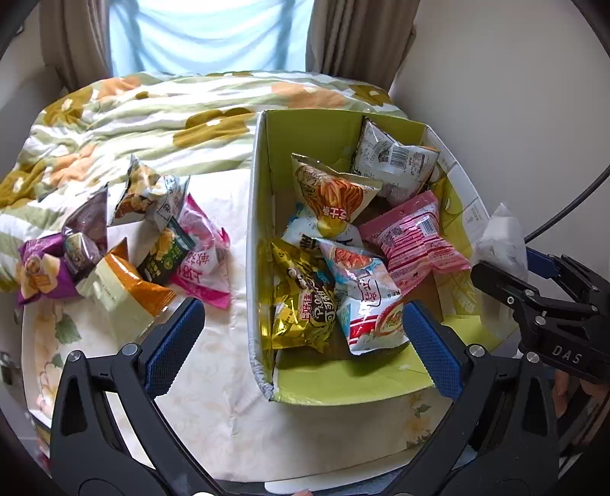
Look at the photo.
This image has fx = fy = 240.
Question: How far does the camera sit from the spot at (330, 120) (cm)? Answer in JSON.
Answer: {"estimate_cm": 30.4}

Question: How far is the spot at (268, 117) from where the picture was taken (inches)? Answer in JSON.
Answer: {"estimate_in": 11.1}

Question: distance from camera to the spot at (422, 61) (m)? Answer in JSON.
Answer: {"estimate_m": 0.890}

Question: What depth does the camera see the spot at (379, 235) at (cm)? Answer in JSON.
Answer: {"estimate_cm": 30.5}

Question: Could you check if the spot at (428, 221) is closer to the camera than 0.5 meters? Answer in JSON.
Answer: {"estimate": true}

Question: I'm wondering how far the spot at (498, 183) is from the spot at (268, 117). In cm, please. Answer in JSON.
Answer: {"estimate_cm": 83.9}

